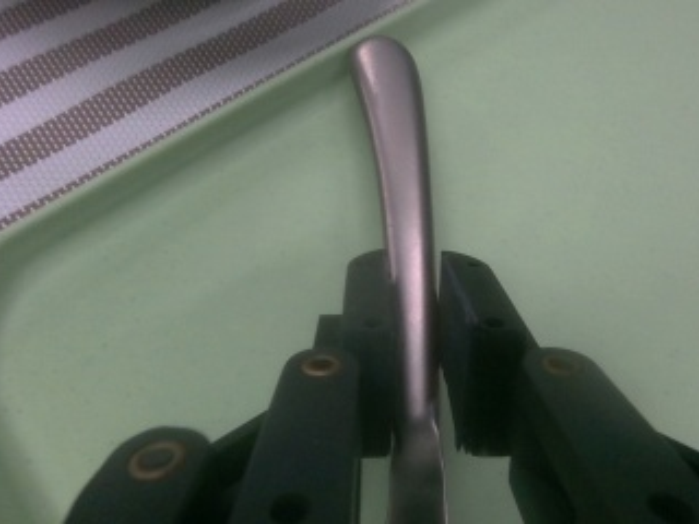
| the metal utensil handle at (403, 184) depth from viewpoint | 4.1 inches. |
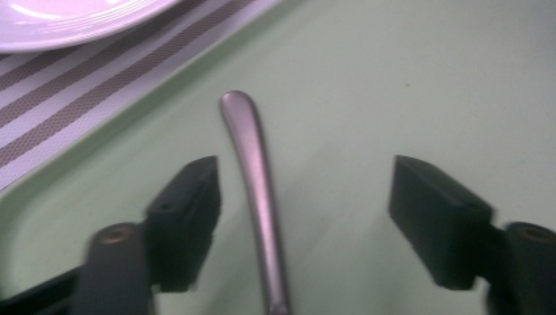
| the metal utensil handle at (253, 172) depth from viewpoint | 5.6 inches. |
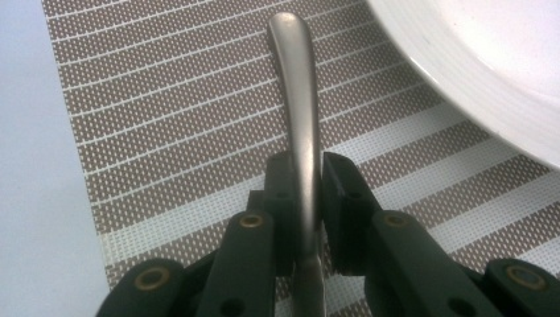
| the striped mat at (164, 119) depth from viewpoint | 4.6 inches. |
